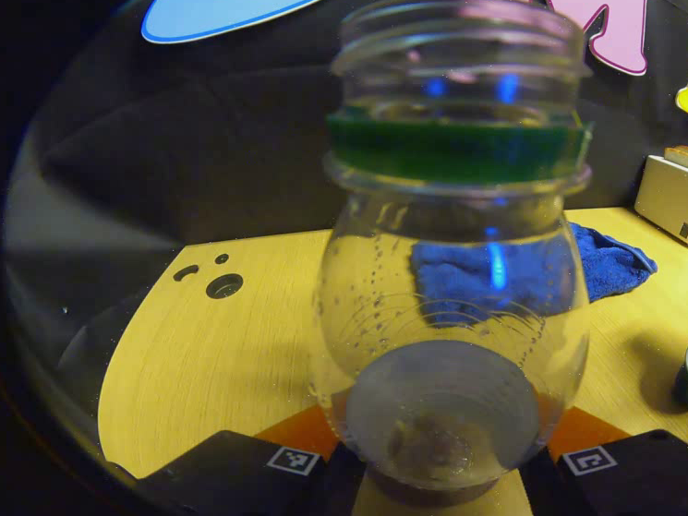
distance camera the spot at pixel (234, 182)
33.1 centimeters
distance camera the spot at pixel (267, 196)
35.2 centimeters
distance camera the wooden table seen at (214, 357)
24.8 centimeters
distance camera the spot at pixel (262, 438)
9.4 centimeters
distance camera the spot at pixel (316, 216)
38.1 centimeters
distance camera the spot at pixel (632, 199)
36.8 centimeters
